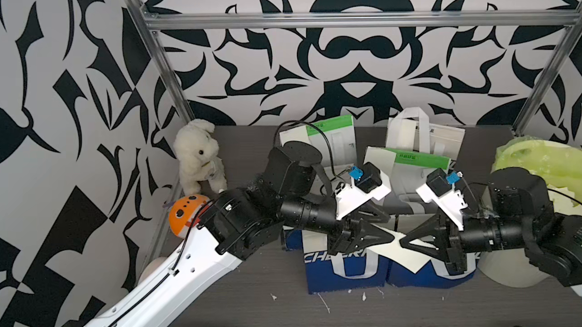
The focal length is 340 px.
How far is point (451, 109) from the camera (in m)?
1.245
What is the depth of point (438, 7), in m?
0.957
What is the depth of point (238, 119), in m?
1.254
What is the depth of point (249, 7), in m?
0.956
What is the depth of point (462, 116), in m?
1.266
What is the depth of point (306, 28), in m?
1.007
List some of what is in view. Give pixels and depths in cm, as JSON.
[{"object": "white blue back right bag", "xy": [409, 129], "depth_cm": 89.4}, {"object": "aluminium frame", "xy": [574, 17], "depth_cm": 95.9}, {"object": "white plush rabbit toy", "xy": [197, 149], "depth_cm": 92.9}]
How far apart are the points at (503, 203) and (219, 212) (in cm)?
38.0
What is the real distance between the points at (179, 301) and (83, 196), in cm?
53.8
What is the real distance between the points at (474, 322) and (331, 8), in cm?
89.8
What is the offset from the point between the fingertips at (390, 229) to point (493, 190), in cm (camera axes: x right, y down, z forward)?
13.0, -7.1, -9.0
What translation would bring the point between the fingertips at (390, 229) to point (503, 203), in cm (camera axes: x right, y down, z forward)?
14.1, -5.4, -9.4
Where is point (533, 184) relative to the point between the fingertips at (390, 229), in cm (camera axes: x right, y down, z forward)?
16.8, -8.2, -12.0
